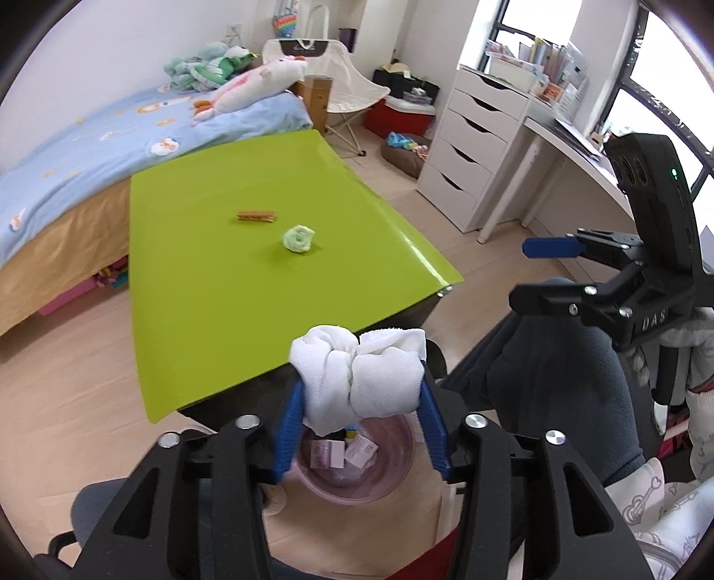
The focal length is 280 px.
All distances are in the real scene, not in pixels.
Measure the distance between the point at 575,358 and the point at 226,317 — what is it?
0.384m

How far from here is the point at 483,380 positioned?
1.139 feet

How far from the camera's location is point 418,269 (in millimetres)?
400

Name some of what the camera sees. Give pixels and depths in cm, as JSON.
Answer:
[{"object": "round pink plastic waste bin", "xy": [397, 451], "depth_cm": 47.1}, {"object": "bunched white cloth wad", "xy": [357, 377], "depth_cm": 10.7}]

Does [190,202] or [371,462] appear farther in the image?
[371,462]

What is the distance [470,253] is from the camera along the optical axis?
1079 millimetres

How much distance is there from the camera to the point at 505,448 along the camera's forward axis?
0.206 feet

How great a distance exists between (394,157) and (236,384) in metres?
1.458

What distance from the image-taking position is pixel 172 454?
57 millimetres

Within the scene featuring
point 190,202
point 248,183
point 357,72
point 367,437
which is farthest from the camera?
point 357,72

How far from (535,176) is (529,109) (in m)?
0.481

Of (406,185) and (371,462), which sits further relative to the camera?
(406,185)

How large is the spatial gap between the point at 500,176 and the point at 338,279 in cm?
91.3

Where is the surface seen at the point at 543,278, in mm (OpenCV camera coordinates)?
(892, -114, 1117)

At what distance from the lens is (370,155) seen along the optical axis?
1.431m

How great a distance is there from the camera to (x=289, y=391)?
0.097 m

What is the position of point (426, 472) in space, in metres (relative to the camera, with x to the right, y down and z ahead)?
(0.165, 0.419, 0.570)

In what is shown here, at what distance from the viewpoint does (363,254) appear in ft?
1.300
